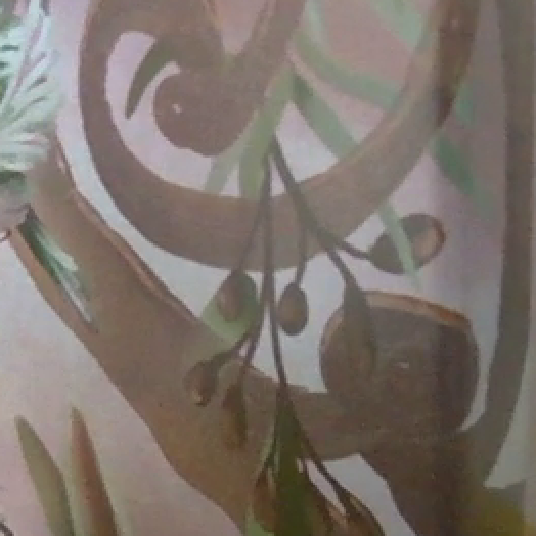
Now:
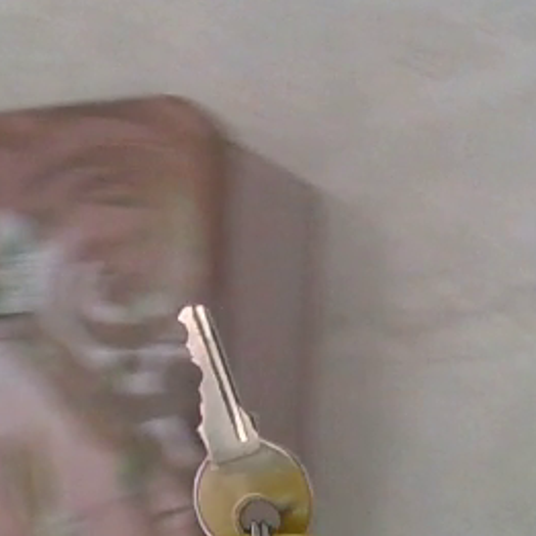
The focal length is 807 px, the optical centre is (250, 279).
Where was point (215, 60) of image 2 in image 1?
out of view
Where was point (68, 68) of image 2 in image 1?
out of view
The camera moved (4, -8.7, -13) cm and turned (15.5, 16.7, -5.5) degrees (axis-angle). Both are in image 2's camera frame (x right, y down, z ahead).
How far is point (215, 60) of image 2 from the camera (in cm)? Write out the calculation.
Same point in image 1: out of view, so can't triangulate
Depth ~ 28.6 cm
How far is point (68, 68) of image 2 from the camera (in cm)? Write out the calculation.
Same point in image 1: out of view, so can't triangulate
Depth ~ 31.2 cm
